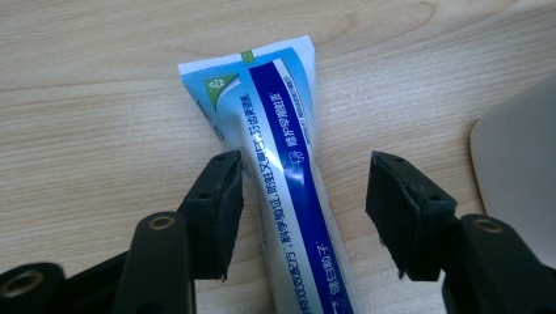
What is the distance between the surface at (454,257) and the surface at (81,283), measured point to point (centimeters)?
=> 8.3 cm.
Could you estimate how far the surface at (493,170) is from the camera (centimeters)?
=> 11.5 cm.
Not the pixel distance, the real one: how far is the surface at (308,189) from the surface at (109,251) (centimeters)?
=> 9.6 cm.
